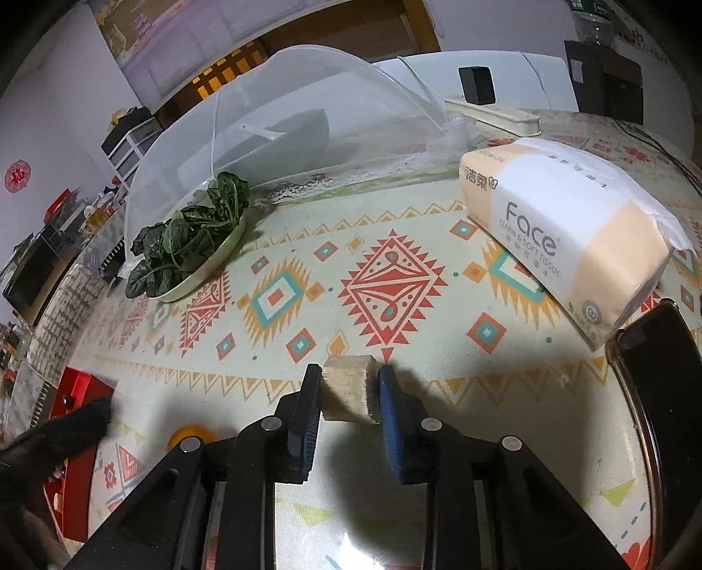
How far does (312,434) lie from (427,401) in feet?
0.21

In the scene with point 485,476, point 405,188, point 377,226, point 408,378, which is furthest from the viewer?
point 405,188

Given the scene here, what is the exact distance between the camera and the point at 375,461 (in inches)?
4.40

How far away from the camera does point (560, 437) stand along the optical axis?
8.3 cm

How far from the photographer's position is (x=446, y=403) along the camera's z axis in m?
0.12

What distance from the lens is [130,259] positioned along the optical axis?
44.9 centimetres

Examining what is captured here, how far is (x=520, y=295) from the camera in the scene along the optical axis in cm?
13.5

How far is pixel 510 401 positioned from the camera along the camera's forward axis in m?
0.10

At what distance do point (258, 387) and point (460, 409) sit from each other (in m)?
0.12

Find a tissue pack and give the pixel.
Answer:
(566,233)

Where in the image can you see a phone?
(658,377)

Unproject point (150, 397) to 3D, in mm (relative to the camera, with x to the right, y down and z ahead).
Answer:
(-185, 90, 192)

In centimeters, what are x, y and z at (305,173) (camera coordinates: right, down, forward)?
(-4.7, -14.6, 27.7)

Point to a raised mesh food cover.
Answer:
[281, 114]

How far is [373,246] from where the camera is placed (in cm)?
20.6

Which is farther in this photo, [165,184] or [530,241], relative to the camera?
[165,184]

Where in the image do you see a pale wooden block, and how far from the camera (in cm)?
(349, 388), 11.0 cm

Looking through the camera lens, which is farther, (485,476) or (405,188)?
(405,188)

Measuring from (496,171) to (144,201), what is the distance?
58.9 cm

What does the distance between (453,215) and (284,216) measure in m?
0.19

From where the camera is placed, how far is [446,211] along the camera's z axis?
203mm
